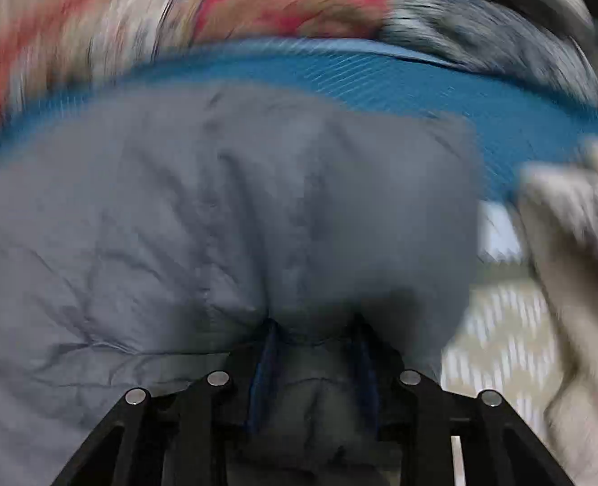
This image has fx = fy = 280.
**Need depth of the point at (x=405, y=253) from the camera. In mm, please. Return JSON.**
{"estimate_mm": 98}

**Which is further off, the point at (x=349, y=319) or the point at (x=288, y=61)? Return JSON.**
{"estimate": "point at (x=288, y=61)"}

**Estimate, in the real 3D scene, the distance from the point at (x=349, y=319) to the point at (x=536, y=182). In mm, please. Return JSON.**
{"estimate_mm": 157}

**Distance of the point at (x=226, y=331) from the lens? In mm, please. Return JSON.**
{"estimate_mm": 105}

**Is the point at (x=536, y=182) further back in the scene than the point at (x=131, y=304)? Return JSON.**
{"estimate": true}

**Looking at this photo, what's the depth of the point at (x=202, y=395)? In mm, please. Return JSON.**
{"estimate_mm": 65}

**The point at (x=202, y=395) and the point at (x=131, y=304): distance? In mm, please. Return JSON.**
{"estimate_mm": 62}

